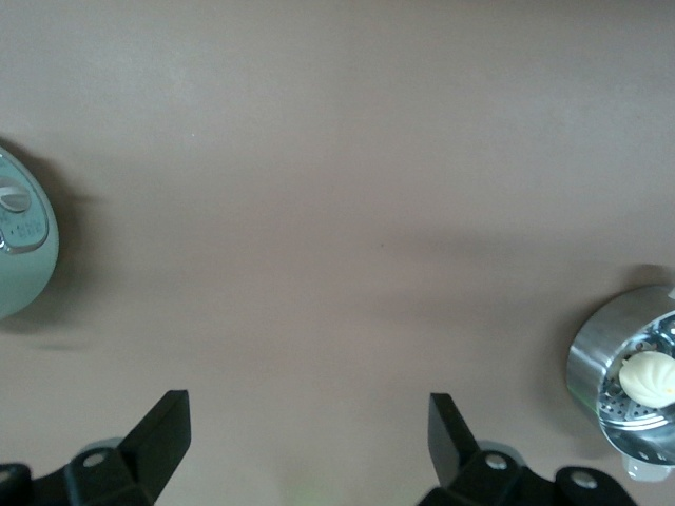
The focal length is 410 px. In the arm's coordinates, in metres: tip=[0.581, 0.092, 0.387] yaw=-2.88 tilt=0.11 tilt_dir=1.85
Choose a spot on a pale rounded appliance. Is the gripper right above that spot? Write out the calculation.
Pale rounded appliance: at (21, 248)
Spot straight below the gripper: (328, 233)
Error right in the picture ≈ -0.335 m
Error up in the picture ≈ 0.005 m (measured in the arm's xy plane; from this camera angle, the point appears below the landing spot)
Picture right, in the arm's axes = (cos(yaw), sin(yaw)) = (cos(-2.88), sin(-2.88)) = (-0.966, -0.259)
Picture up, in the arm's axes = (-sin(yaw), cos(yaw)) = (0.259, -0.966)
Move = error right * picture right + error up * picture up = -0.335 * (-0.966, -0.259) + 0.005 * (0.259, -0.966) = (0.325, 0.082) m
New position = tip + move = (0.581, 0.092) + (0.325, 0.082) = (0.906, 0.174) m
Length of the move = sqrt(0.325^2 + 0.082^2) = 0.335 m
Lined up (within 0.02 m)? 0.335 >= 0.02, so no
